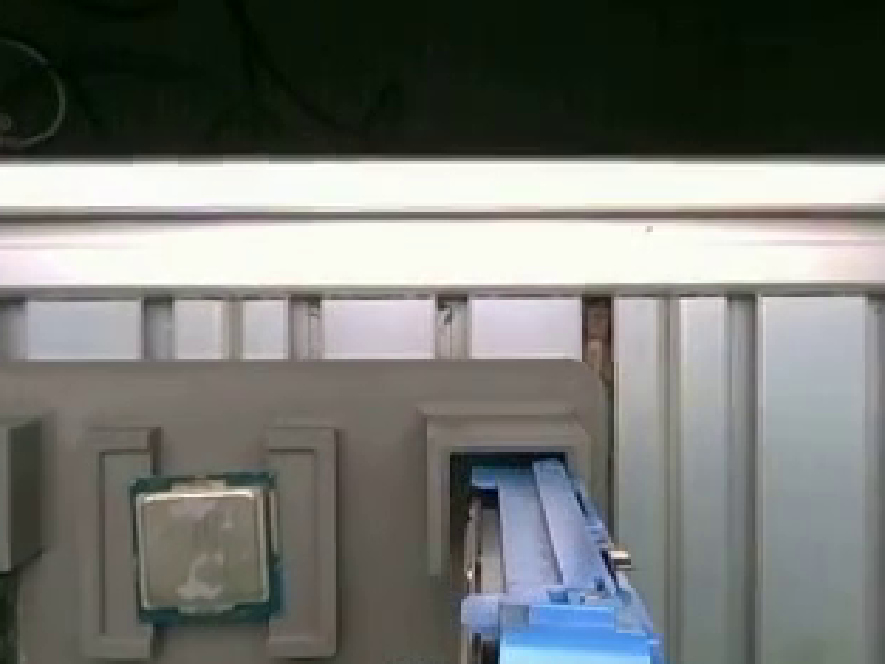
**Question:** The grey fixture tray @ <357, 399> doesn't move. Which way, right or left, does the CPU @ <204, 546> need to travel in the image to reach it?
1) left
2) right
**Answer:** 2) right

**Question:** In the wrist camera image, does the disk @ <552, 558> need to be moved right or left to be at the CPU @ <204, 546>?
1) left
2) right
**Answer:** 1) left

**Question:** If the robot picked up the disk @ <552, 558> and carried it over to the grey fixture tray @ <357, 399>, would it move up or down in the image?
1) down
2) up
**Answer:** 2) up

**Question:** Along the camera's depth axis, is the grey fixture tray @ <357, 399> farther or closer than the disk @ <552, 558>?
1) farther
2) closer
**Answer:** 1) farther

**Question:** Considering only the image's vertical axis, to reach the grey fixture tray @ <357, 399>, which way does the CPU @ <204, 546> need to move?
1) down
2) up
**Answer:** 2) up

